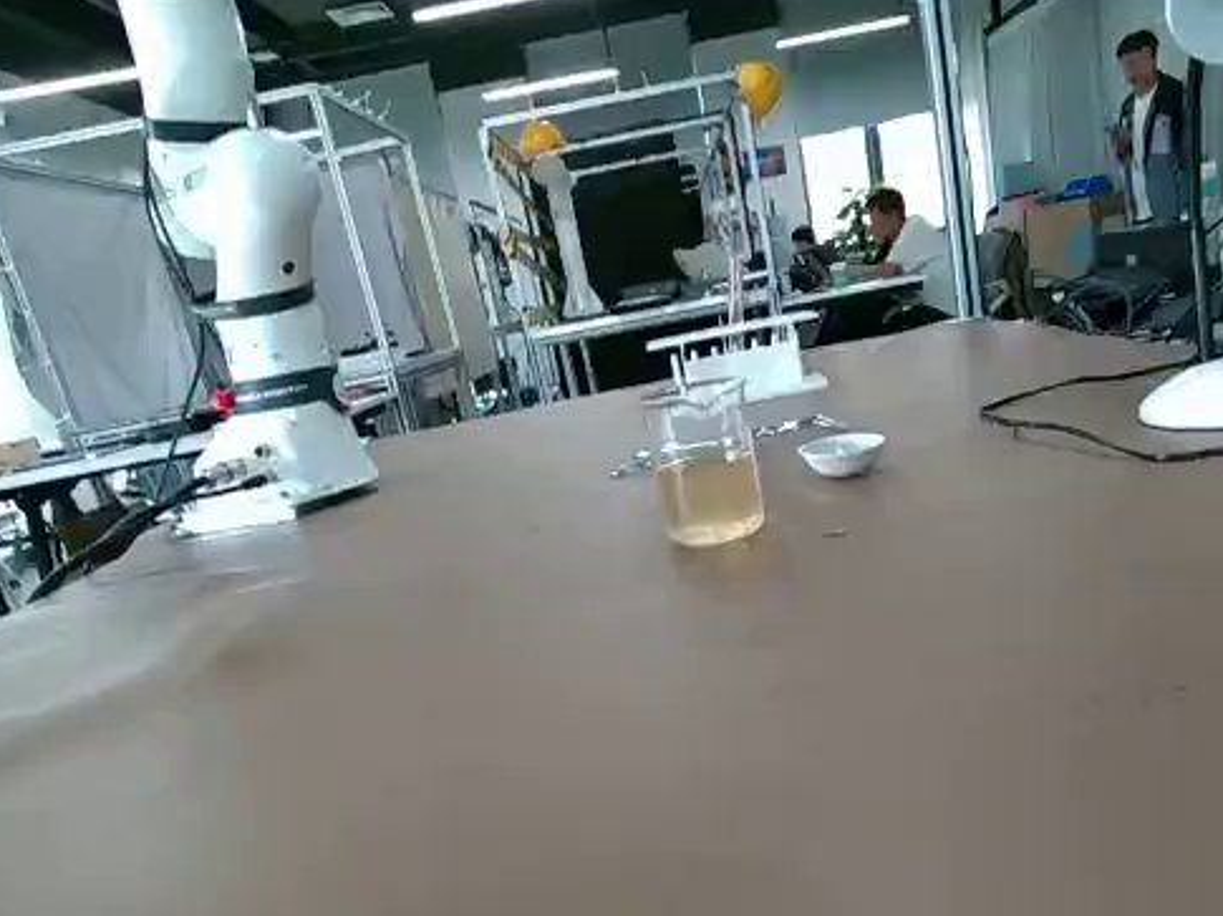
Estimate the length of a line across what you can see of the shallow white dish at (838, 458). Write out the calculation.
Real size ≈ 5.8 cm
Edges: (806, 460), (881, 452)
Apparent size = √((881 - 806)² + (460 - 452)²) = 75 px
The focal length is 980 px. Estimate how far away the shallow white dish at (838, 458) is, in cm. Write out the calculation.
Depth = focal length · real size / apparent size = 980 · 5.8 / 75 = 75.8 cm
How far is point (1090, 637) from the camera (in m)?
0.41
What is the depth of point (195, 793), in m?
0.43
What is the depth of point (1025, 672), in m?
0.39
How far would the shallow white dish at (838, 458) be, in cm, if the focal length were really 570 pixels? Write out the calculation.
Depth = focal length · real size / apparent size = 570 · 5.8 / 75 = 44.1 cm
